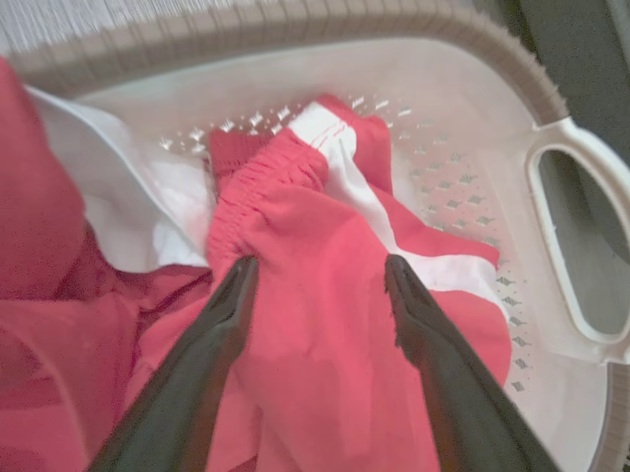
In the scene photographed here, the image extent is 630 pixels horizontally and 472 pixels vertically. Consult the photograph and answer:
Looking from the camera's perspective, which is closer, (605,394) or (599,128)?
(605,394)

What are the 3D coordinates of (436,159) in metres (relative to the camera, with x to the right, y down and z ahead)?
(0.066, -0.042, 0.171)

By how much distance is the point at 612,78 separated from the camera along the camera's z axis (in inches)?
8.42

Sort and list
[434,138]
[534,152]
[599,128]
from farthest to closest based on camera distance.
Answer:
[599,128] > [434,138] > [534,152]

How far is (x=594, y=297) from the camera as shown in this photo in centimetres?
38.4

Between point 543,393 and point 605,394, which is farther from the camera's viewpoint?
point 543,393

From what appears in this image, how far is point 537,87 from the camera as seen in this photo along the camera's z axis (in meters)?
0.115

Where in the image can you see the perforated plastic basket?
[567, 216]

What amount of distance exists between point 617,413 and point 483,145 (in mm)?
144

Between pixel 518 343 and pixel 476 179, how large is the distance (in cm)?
10.1

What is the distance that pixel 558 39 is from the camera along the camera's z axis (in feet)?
0.779

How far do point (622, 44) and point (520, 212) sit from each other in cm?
17.3

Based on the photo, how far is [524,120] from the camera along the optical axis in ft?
0.421

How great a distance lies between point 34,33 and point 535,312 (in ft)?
1.184

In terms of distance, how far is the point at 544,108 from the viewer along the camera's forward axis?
11.9 cm

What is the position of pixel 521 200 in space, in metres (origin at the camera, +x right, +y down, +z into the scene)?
(0.100, -0.017, 0.150)

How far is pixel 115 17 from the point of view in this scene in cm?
22.6

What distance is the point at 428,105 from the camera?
5.74 inches
